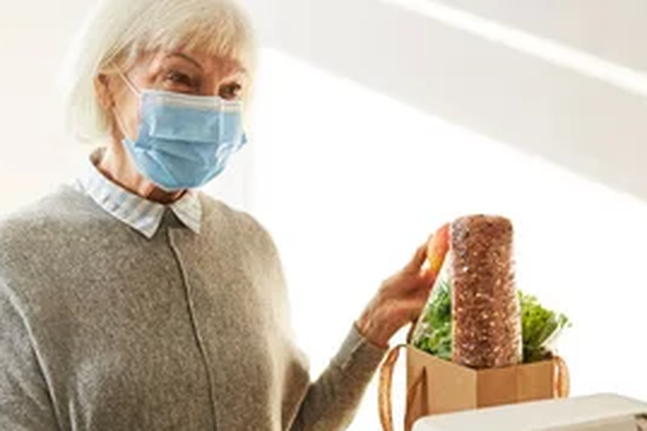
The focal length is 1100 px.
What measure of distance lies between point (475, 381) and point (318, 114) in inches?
51.6

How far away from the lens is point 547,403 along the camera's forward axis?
4.11 ft

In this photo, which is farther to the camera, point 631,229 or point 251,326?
point 631,229

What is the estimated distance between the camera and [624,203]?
211 cm

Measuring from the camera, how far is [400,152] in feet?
8.24

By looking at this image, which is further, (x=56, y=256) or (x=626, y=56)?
(x=626, y=56)

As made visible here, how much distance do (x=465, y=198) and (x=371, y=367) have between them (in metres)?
0.82

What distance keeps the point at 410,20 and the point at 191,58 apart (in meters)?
1.05

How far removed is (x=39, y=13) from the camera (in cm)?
322

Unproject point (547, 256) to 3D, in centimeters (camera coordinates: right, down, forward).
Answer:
(46, 8, 223)

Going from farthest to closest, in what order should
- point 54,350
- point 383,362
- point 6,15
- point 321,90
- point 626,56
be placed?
point 6,15 → point 321,90 → point 626,56 → point 383,362 → point 54,350

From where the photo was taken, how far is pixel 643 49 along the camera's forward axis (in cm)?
206

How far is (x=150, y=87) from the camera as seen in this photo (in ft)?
4.94

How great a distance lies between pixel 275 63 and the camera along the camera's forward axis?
2.76 meters

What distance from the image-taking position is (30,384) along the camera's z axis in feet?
4.36

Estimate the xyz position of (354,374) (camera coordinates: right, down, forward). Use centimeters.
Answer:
(5, 24, 166)

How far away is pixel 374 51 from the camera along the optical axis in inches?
100

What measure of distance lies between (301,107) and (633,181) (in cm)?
91

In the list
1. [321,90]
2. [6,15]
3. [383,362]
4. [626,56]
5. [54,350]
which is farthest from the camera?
[6,15]

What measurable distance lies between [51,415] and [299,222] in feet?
4.73

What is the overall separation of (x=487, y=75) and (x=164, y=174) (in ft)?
3.39

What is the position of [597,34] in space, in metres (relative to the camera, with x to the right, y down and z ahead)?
(0.53, -0.35, 2.13)

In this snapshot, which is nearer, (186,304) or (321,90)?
(186,304)
